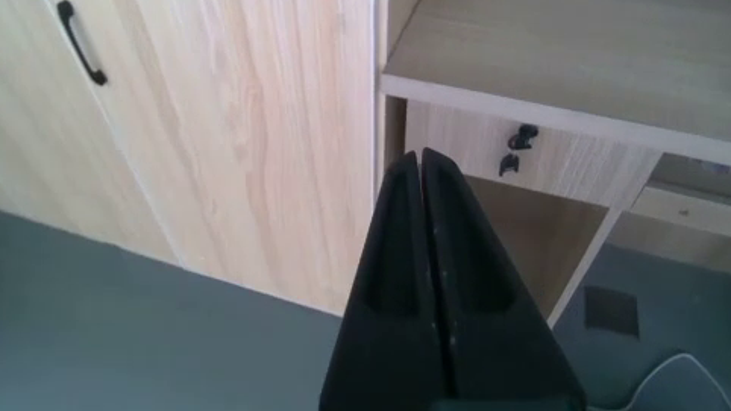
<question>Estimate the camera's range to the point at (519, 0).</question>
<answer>64.5 centimetres</answer>
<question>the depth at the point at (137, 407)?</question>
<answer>93.7 centimetres</answer>
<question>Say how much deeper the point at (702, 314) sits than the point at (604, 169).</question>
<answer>54.3 centimetres</answer>
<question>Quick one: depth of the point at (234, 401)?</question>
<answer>94.1 centimetres</answer>
